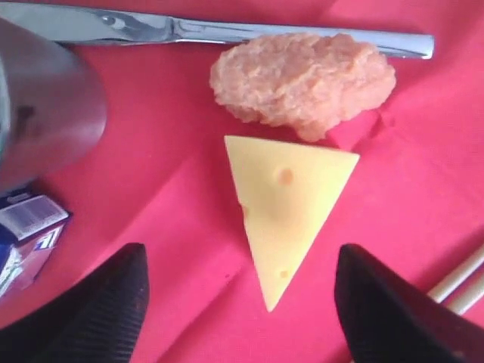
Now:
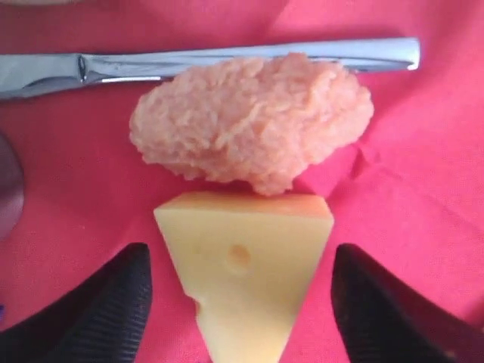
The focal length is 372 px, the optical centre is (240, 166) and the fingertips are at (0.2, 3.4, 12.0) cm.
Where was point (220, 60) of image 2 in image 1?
[286, 32]
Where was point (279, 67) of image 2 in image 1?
[331, 42]
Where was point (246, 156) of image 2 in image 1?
[298, 105]
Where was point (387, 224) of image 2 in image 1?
[394, 175]
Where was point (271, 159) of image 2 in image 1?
[316, 109]
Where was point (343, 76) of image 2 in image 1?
[377, 54]
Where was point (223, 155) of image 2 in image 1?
[280, 102]
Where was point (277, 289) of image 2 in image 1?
[309, 205]
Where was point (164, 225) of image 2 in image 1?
[232, 146]
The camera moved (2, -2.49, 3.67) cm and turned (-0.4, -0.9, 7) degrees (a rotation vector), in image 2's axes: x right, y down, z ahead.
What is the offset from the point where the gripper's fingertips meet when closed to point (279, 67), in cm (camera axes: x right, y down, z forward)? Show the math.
In image 1: (331, 42)
Lens distortion: small
Without the rotation = (331, 42) rotated by (0.4, 0.9, -7) degrees = (321, 28)
Disparity in x = 321 − 279 = 42 px
Pixels from centre = 321 − 240 = 81 px
Depth = (focal length × move right − pixels from centre × move ahead) / disparity = (372 × 2 − 81 × 3.67) / 42 = (744 − 297.27) / 42 = 446.73 / 42 = 10.6 cm
Right of the camera = (x − centre x) × depth / focal length = (279 − 240) × 10.6 / 372 = 1.1 cm
Down from the camera = (y − centre y) × depth / focal length = (67 − 166) × 10.6 / 372 = -2.8 cm
From the fingertips = (right, down, depth) − fingertips = (1.1, -2.8, 10.6) − (0.2, 3.4, 12.0) = (0.9, -6.2, -1.4) cm
Would the fingertips close on that exact spot? no
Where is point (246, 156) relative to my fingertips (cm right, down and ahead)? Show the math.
In image 1: (298, 105)
Lens distortion: small
Without the rotation = (298, 105) rotated by (0.4, 0.9, -7) degrees = (296, 95)
Disparity in y = 95 − 156 = -61 px
Pixels from centre = 95 − 166 = -71 px
Depth = (focal length × move down − pixels from centre × move ahead) / disparity = (372 × (-2.49) − (-71) × 3.67) / (-61) = (-926.28 − (-260.57)) / (-61) = -665.71 / (-61) = 10.9 cm
Right of the camera = (x − centre x) × depth / focal length = (246 − 240) × 10.9 / 372 = 0.2 cm
Down from the camera = (y − centre y) × depth / focal length = (156 − 166) × 10.9 / 372 = -0.3 cm
From the fingertips = (right, down, depth) − fingertips = (0.2, -0.3, 10.9) − (0.2, 3.4, 12.0) = (0.0, -3.7, -1.1) cm
Would the fingertips close on that exact spot? no
